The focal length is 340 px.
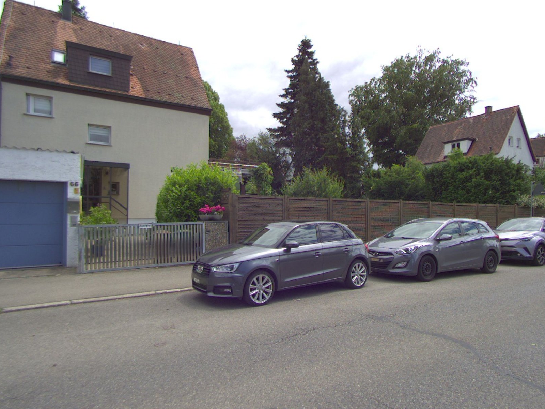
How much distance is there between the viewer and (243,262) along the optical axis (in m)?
5.78

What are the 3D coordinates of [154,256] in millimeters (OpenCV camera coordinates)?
(-3185, 1344, 9087)

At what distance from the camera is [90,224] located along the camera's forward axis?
9.90m

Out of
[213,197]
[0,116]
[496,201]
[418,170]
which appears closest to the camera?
[213,197]

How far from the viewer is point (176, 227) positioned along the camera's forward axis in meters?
9.31

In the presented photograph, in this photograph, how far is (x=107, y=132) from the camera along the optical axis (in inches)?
637

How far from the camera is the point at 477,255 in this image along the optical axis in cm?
894

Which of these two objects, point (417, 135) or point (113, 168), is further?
point (417, 135)

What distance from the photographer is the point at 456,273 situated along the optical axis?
336 inches

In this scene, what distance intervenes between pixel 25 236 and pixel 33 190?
1172 mm

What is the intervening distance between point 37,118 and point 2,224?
8086mm

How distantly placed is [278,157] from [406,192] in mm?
19119

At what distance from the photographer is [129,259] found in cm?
862

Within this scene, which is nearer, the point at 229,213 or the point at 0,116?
the point at 229,213

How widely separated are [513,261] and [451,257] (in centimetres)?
395

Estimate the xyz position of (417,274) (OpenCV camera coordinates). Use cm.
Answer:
(344, 160, 792)

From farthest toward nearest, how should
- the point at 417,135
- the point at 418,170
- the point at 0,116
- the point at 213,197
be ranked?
the point at 417,135 > the point at 418,170 > the point at 0,116 > the point at 213,197

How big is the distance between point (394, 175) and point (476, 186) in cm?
645

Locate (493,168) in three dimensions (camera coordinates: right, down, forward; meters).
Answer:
(13.38, -2.09, 20.12)

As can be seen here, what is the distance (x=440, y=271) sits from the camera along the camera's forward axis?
8.88 metres

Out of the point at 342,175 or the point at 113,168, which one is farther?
the point at 342,175

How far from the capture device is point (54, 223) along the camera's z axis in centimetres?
906

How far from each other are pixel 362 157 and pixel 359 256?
84.6 ft
